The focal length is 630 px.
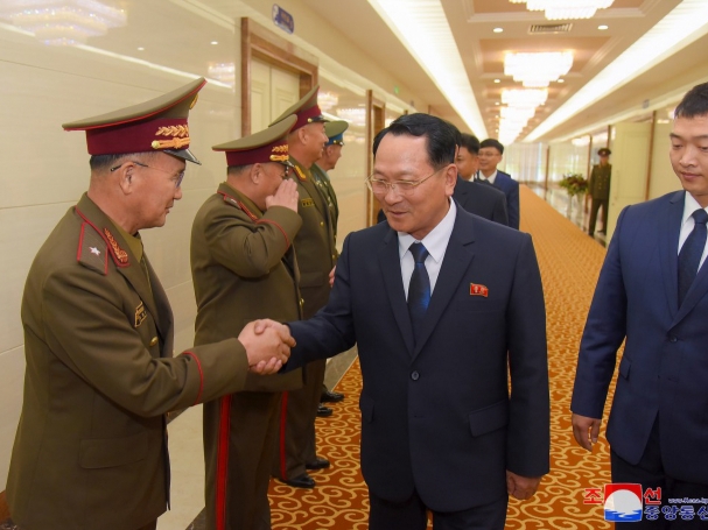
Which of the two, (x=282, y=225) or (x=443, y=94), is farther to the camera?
(x=443, y=94)

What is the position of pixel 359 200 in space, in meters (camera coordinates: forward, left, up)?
(9.94, -0.09, 1.01)

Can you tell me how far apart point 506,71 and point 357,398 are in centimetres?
805

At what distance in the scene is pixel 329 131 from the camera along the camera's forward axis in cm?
423

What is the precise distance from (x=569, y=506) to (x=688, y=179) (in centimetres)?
195

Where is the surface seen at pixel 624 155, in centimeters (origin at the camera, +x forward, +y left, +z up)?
(1248, -534, 216)

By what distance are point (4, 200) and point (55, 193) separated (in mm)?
335

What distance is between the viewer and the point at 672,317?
5.95ft

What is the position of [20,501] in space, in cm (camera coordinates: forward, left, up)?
(159, 84, -60)

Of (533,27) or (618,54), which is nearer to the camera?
(533,27)

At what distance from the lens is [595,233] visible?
14276 mm

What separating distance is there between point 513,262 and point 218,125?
344 cm

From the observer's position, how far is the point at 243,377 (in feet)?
5.97

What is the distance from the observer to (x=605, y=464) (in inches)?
142

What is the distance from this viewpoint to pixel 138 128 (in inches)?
65.5

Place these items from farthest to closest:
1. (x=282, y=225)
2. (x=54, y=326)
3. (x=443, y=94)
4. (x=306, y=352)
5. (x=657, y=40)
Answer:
(x=443, y=94) > (x=657, y=40) > (x=282, y=225) > (x=306, y=352) > (x=54, y=326)

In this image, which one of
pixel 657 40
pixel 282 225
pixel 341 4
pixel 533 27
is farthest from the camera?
pixel 657 40

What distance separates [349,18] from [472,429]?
646cm

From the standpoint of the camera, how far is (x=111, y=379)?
1517mm

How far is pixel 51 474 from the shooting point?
156cm

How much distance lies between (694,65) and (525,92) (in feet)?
15.4

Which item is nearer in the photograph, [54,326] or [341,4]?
[54,326]

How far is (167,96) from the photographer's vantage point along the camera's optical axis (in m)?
1.78
